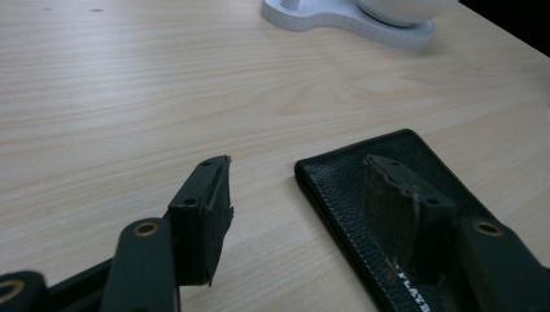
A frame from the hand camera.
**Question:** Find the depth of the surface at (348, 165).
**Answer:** 18 cm.

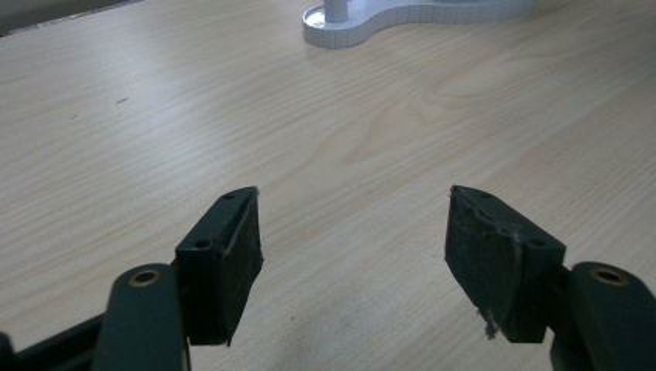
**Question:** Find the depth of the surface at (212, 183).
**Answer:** 18 cm.

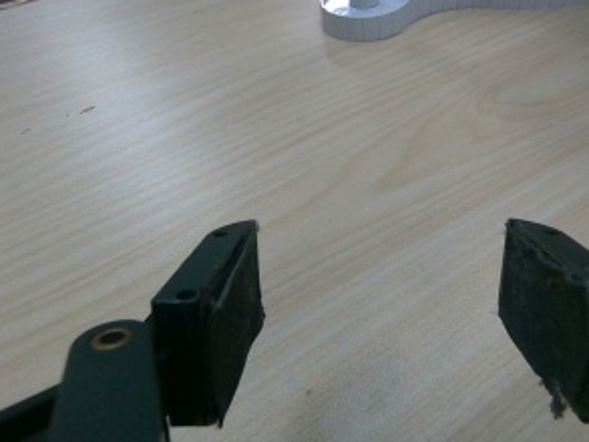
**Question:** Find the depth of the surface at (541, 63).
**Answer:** 23 cm.

